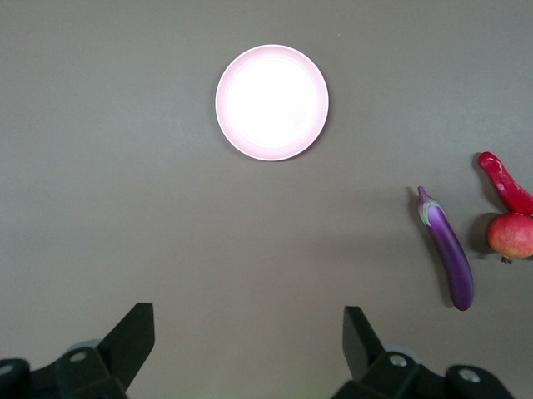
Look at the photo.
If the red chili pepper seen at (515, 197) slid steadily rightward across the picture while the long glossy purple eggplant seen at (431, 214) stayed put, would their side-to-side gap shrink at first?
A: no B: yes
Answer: A
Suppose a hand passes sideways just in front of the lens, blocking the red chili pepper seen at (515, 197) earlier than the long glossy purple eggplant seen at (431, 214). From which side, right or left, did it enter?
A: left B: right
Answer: B
